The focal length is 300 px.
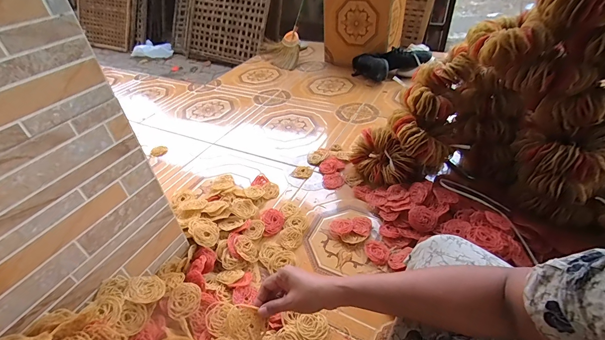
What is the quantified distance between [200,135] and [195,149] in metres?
0.091

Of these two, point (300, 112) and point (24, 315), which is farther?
point (300, 112)

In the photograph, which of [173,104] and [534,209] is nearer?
[534,209]

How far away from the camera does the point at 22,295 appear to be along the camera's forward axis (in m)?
0.398

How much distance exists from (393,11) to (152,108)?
118.9cm

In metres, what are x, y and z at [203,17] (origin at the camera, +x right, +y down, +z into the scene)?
(-0.681, -1.044, 2.071)

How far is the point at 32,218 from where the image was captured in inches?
15.22

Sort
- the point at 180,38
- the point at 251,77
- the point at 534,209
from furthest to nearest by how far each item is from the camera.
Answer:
the point at 180,38 > the point at 251,77 > the point at 534,209

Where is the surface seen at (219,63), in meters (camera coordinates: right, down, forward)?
(-0.569, -0.729, 2.061)

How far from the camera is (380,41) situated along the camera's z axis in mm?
1478

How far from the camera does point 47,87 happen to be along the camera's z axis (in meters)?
0.372

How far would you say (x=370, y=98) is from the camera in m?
1.266

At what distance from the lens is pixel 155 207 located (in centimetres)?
56.1

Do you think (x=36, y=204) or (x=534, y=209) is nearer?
(x=36, y=204)

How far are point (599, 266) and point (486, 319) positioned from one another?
147 mm

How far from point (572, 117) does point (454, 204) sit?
0.906ft

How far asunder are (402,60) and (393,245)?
96.1 centimetres

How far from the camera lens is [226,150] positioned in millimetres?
1056

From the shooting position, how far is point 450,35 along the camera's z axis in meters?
2.299

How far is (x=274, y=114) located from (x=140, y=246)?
785 millimetres

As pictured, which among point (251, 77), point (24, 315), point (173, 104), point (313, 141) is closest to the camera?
point (24, 315)

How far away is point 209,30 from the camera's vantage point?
2.069 m

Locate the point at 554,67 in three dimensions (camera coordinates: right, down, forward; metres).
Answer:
(0.491, -0.201, 0.591)
